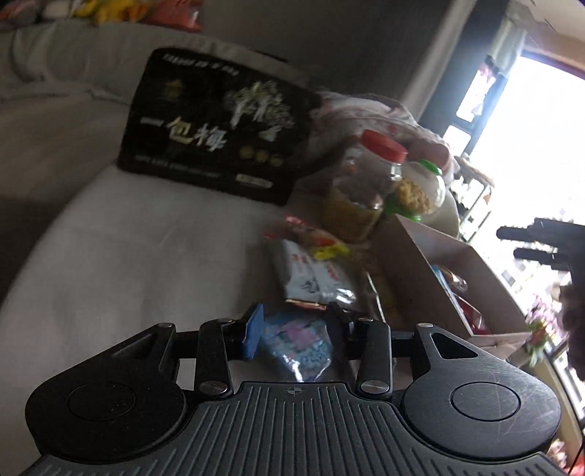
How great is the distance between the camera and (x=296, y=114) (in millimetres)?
338

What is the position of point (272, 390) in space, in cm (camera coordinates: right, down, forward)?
(-0.5, 3.7, 6.1)

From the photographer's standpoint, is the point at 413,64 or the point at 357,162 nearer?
the point at 357,162

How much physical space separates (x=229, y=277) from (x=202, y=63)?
9.96 inches

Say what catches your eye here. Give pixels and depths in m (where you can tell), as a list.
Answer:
- red packet [472,315]
- black gift box [216,128]: 0.308 m

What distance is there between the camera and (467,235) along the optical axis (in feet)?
6.918

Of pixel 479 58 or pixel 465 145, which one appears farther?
pixel 465 145

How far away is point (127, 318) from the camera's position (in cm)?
16.5

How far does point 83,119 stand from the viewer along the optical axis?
480mm

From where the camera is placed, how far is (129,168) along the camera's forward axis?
0.288 metres

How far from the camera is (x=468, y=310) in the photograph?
1.018 feet

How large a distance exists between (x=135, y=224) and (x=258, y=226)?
0.141 m

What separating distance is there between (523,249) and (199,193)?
0.423 metres

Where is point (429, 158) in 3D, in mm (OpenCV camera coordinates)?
(246, -149, 435)

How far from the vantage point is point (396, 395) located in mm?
60

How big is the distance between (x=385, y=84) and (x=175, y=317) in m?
0.928

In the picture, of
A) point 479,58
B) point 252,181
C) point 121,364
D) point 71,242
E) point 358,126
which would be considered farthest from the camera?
point 479,58

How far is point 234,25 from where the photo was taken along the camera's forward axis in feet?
2.654
